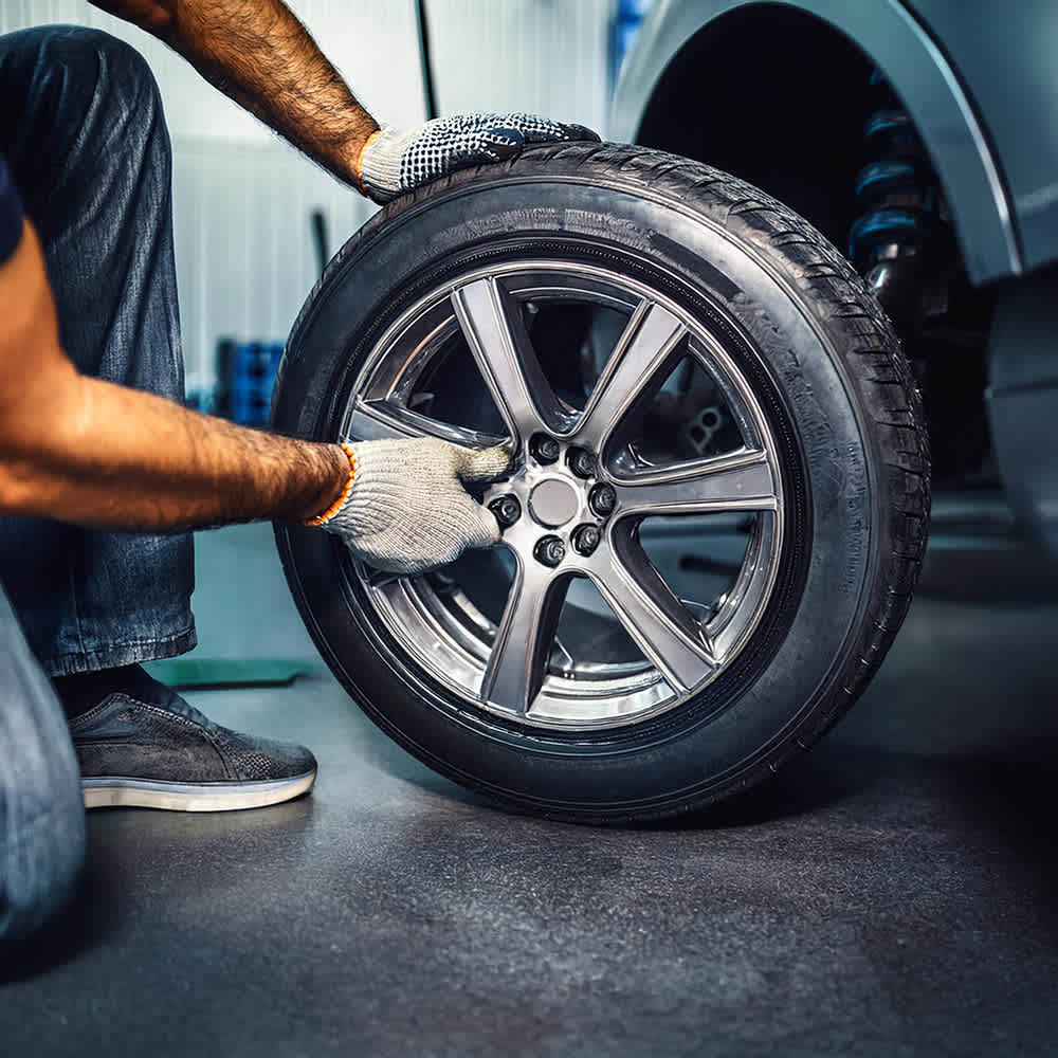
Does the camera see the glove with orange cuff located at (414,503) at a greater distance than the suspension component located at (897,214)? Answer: no
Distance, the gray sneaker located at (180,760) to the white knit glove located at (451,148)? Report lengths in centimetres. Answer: Around 67.1 centimetres.
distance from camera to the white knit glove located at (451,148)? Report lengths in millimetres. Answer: 1513 millimetres or so.
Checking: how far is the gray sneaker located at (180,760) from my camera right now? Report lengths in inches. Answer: The depth is 60.6 inches.
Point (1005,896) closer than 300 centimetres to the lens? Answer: yes
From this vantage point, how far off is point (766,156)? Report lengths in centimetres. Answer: It's roughly 210.7 centimetres from the lens.
